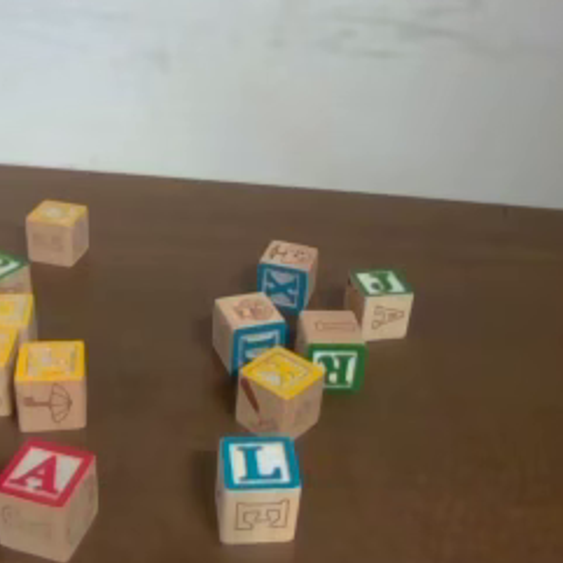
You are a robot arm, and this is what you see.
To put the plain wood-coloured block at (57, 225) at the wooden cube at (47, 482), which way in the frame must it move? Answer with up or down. down
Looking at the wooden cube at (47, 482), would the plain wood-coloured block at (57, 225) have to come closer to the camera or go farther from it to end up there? closer
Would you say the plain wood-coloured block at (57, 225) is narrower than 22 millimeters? no
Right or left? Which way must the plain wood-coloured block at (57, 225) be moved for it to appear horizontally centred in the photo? right
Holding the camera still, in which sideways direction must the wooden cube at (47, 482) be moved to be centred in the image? right
